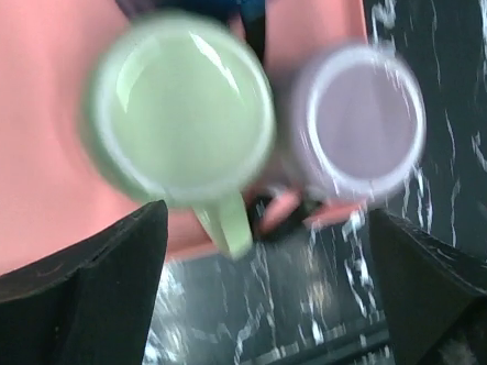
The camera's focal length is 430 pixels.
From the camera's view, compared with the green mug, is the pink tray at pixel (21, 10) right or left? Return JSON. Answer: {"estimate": "left"}
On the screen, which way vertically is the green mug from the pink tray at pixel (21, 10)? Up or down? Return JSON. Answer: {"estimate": "down"}
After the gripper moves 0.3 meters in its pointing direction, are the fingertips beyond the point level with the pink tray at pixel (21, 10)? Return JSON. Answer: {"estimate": true}
